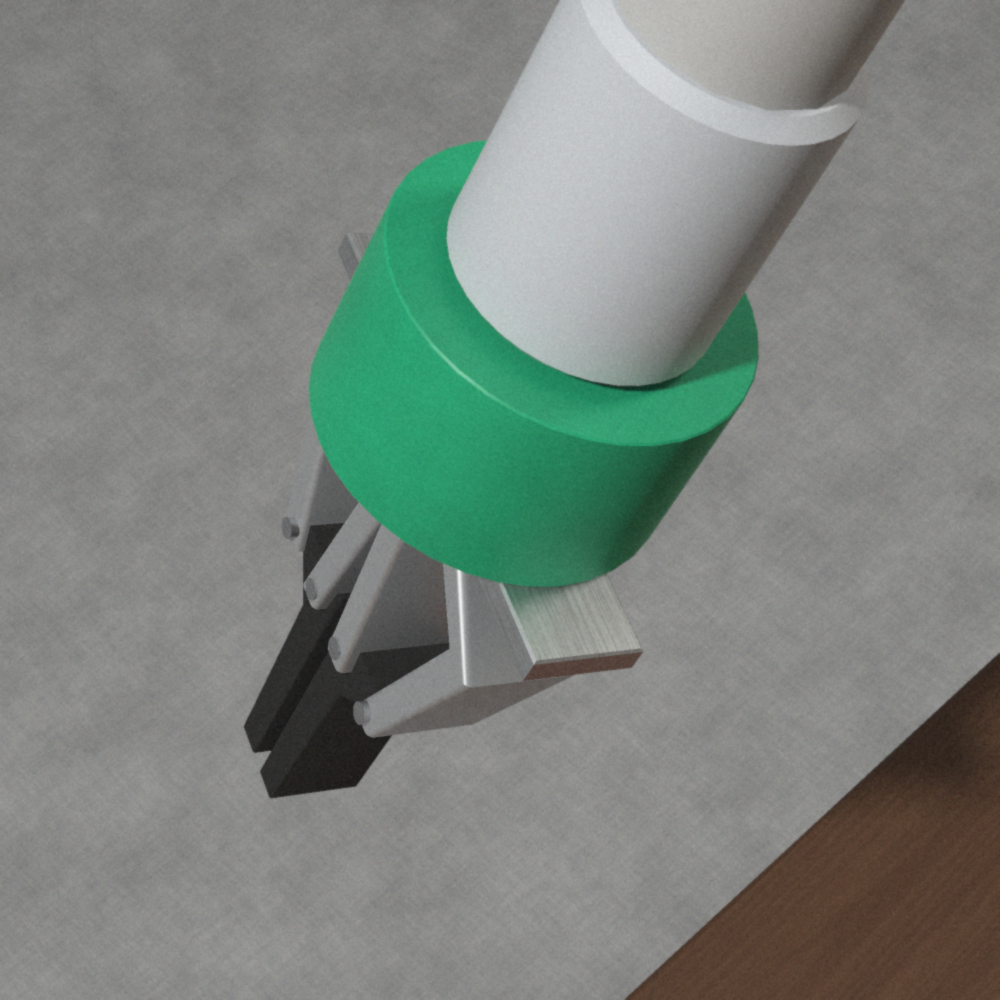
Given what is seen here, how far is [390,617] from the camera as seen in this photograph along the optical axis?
0.48m

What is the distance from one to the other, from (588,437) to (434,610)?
0.288 ft

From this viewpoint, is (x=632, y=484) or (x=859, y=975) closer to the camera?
(x=632, y=484)

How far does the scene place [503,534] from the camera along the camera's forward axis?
1.413 ft

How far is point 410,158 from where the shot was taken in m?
2.07

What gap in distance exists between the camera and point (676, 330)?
0.41 metres

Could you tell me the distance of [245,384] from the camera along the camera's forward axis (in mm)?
1944

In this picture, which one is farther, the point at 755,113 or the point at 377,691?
the point at 377,691

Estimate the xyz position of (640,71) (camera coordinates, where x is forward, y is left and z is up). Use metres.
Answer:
(0.375, -0.021, 0.063)

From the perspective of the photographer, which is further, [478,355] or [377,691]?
[377,691]

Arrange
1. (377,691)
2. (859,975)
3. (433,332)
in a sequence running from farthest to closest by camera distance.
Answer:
(859,975), (377,691), (433,332)

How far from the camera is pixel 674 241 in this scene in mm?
392

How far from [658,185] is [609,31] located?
2.4 centimetres

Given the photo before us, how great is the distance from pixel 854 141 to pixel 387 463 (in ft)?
5.42

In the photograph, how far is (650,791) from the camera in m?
1.70

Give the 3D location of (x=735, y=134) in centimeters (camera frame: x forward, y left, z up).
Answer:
(37.6, -3.5, 5.4)

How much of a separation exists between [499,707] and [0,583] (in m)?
1.42

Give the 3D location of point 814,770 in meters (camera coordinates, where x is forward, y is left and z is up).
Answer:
(1.697, -0.210, -0.180)

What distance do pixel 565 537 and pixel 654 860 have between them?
4.137 feet

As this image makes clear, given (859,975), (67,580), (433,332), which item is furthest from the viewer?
(67,580)

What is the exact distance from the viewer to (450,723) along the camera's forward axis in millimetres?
490

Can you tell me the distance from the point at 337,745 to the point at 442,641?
0.124 feet

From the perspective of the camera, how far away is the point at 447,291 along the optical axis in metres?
0.42
